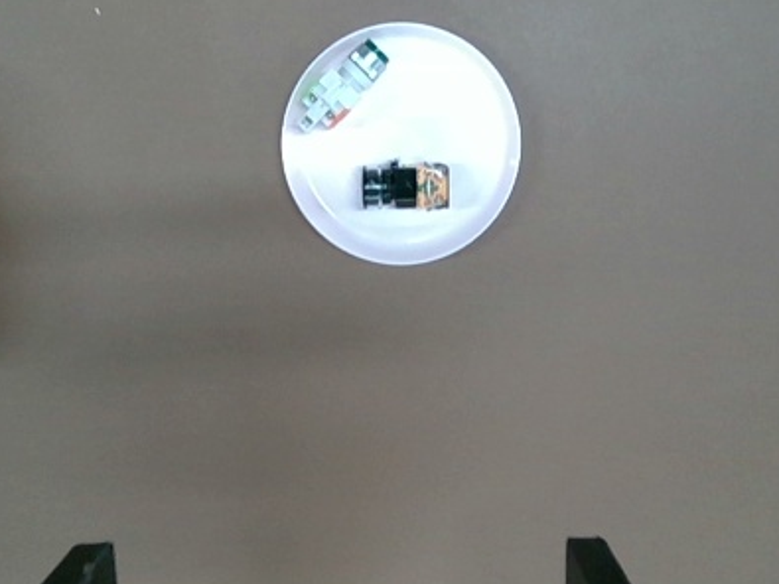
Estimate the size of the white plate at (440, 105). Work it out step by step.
Actual size ~ 18.3 cm
Edge pixels: (400, 24), (400, 263)
Size in the image = 263 - 24 = 239 px
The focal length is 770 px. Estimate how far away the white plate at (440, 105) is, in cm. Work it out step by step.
Depth = focal length * actual size / size in the image = 770 * 18.3 / 239 = 59.0 cm
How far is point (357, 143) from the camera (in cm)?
60.0
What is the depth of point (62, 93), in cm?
60.5
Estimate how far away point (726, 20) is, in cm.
57.5
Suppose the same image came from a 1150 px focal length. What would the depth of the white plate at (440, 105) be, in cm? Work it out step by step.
Depth = focal length * actual size / size in the image = 1150 * 18.3 / 239 = 88.1 cm
